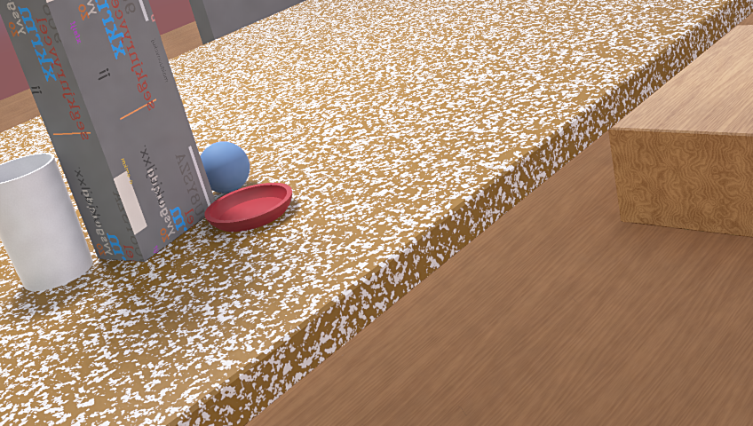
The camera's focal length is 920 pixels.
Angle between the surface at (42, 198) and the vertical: 0°
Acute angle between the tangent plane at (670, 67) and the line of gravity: 0°
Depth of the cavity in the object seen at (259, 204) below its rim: 0.8 centimetres
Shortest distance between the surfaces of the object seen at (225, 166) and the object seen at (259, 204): 1.4 centimetres
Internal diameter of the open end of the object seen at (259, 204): 5.7 centimetres
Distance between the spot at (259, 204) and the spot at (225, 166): 4.6 centimetres
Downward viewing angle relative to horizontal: 23°
